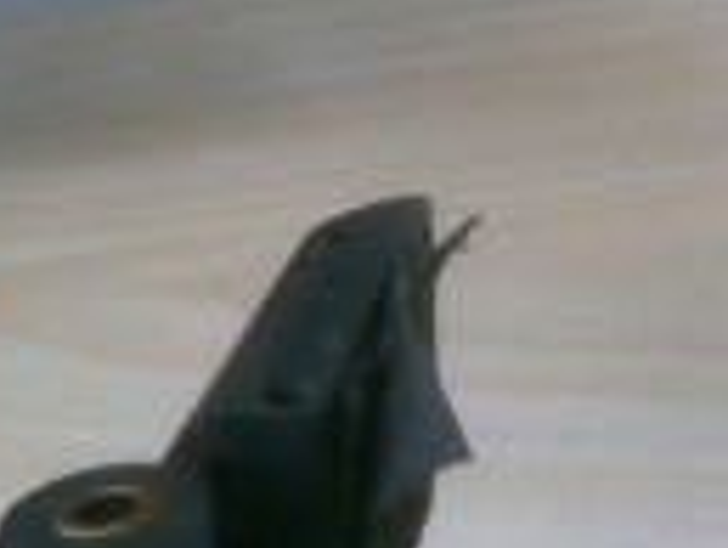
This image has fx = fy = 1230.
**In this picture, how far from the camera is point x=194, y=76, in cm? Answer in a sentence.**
In camera coordinates, point x=194, y=76 has a depth of 22.7 centimeters.

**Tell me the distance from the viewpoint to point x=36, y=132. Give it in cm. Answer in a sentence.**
In this image, the depth of point x=36, y=132 is roughly 24.0 centimeters.

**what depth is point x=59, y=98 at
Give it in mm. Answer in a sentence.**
The distance from the camera to point x=59, y=98 is 243 millimeters.

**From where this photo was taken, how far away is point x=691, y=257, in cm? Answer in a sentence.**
From where the picture was taken, point x=691, y=257 is about 15.5 centimeters away.

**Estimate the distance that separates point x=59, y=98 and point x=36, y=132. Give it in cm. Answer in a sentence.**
From point x=59, y=98 to point x=36, y=132 it is 0.8 centimeters.

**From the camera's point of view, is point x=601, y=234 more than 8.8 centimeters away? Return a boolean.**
True

